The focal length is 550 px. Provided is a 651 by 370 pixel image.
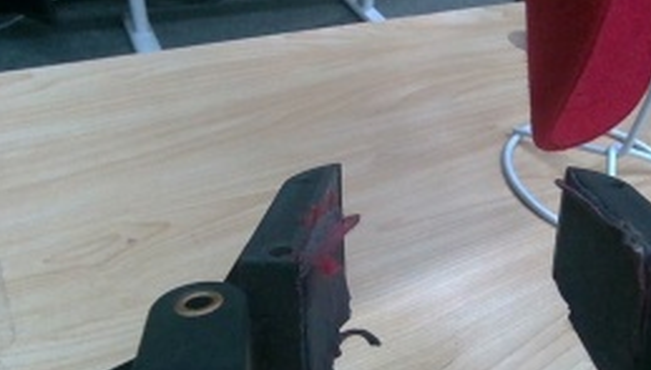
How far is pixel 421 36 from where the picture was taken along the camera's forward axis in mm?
524

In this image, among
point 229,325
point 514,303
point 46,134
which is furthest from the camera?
point 46,134

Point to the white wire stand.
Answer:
(599,162)

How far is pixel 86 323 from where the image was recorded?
270mm

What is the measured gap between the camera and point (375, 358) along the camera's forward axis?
0.258m

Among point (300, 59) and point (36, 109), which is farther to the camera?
point (300, 59)

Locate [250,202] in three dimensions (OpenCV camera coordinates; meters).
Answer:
(-0.043, 0.011, 0.336)

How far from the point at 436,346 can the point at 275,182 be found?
0.147 metres

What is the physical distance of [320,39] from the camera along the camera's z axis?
19.89 inches

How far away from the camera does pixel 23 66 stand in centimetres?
157.4

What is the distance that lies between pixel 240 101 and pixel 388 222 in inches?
6.25

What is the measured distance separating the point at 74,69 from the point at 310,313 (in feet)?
1.354

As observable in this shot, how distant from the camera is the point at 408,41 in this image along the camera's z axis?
20.21 inches

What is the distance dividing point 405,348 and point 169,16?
70.48 inches

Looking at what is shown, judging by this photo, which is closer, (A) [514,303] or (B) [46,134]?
(A) [514,303]

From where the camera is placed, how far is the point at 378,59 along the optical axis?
1.585 ft

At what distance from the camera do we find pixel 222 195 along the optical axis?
34.0 cm

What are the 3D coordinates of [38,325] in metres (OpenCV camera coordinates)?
(-0.129, 0.065, 0.268)

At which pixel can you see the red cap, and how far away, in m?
(599, 6), 0.115 m
